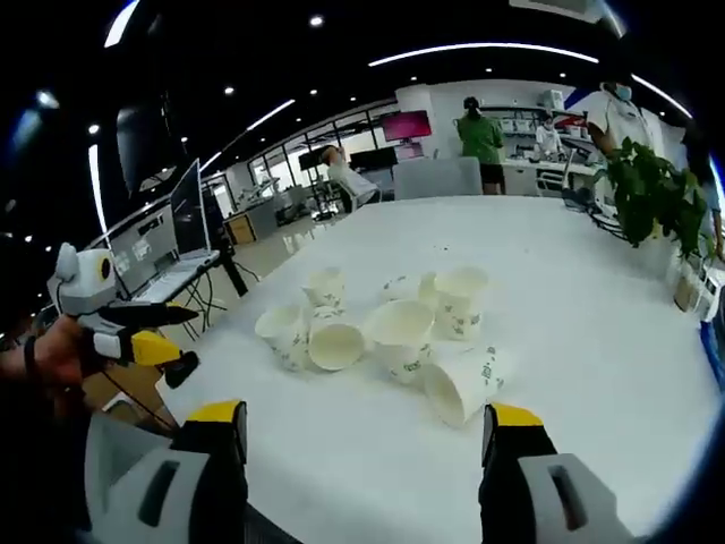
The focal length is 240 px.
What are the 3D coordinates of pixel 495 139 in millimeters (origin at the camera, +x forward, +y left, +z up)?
(1677, -1256, 1433)

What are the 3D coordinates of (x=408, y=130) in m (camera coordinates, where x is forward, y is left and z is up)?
(2.307, -0.520, 1.873)

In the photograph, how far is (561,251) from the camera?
1.355ft

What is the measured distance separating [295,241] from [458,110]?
3.82 m

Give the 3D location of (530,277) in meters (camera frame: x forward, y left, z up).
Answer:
(0.373, -0.318, 0.024)

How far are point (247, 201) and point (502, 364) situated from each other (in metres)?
5.57

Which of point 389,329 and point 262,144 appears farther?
point 262,144

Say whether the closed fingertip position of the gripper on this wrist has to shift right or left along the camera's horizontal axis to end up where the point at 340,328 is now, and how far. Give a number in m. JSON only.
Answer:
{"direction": "left", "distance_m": 0.042}

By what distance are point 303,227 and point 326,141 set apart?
89.19 inches

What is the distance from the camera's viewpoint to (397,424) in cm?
22.8

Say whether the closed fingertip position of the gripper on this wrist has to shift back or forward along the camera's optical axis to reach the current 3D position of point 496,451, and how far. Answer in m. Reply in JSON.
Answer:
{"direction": "back", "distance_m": 0.069}

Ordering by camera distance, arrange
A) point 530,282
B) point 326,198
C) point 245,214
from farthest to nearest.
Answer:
point 326,198 > point 245,214 > point 530,282

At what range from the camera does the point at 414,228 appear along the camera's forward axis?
72.5cm

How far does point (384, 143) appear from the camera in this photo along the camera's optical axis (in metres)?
4.30

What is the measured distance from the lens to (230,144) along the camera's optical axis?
12.680 feet

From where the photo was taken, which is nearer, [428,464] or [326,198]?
[428,464]

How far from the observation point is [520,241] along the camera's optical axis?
0.49 m

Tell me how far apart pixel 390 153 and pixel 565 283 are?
424.4cm

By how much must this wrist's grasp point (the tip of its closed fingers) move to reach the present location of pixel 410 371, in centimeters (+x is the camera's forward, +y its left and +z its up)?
(12.6, -4.1, -3.7)

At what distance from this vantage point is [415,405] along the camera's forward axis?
243mm

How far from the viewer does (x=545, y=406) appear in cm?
18.0

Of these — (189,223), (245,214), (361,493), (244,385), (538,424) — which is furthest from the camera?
(245,214)

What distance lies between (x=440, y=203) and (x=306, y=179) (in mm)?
5072

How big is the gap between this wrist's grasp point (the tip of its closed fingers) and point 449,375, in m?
0.09

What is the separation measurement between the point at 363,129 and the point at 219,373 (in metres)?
5.33

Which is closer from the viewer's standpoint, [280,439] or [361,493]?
[361,493]

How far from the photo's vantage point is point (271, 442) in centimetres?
23.2
